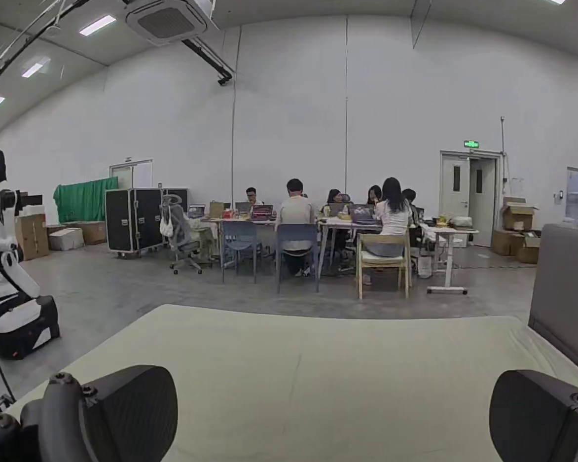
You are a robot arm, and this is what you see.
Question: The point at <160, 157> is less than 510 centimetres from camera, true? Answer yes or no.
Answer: No.

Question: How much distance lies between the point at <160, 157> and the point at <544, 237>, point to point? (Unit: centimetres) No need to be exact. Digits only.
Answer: 751

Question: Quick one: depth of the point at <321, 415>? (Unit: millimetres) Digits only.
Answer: 669

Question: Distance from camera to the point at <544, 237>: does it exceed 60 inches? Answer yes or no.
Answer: No.

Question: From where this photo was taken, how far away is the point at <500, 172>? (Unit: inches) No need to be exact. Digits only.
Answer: 196

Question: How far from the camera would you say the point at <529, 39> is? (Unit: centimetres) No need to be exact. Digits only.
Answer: 424

